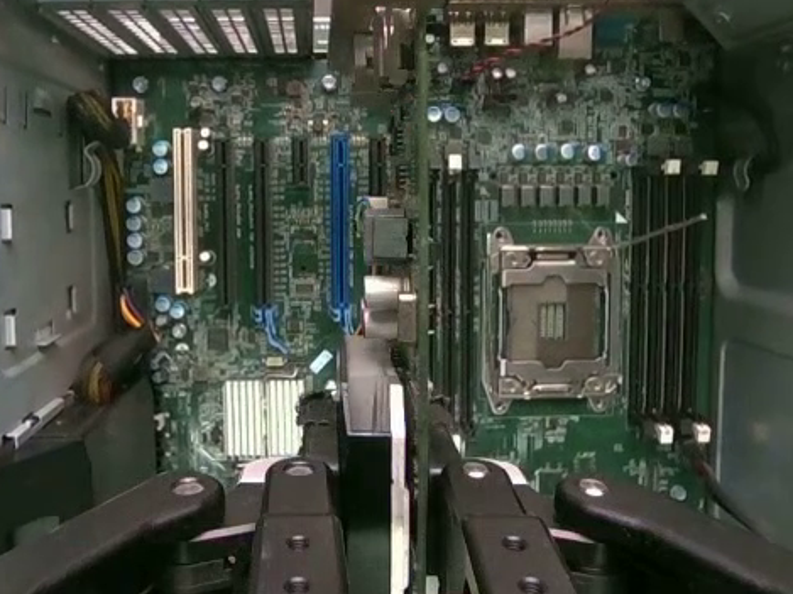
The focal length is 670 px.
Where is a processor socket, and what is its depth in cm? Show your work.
Pixel: (552, 303)
Edge pixels: (551, 246), (551, 398)
Span in the image = 398 − 246 = 152 px
True span ≈ 8.3 cm
Distance = focal length × true span ÷ span in the image = 670 × 8.3 ÷ 152 = 36.6 cm
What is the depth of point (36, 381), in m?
0.259
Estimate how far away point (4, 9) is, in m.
0.235
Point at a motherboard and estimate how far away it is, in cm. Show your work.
Pixel: (567, 222)
Edge pixels: (127, 257), (710, 257)
Span in the image = 710 − 127 = 583 px
True span ≈ 31.6 cm
Distance = focal length × true span ÷ span in the image = 670 × 31.6 ÷ 583 = 36.3 cm
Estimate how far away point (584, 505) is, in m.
0.097
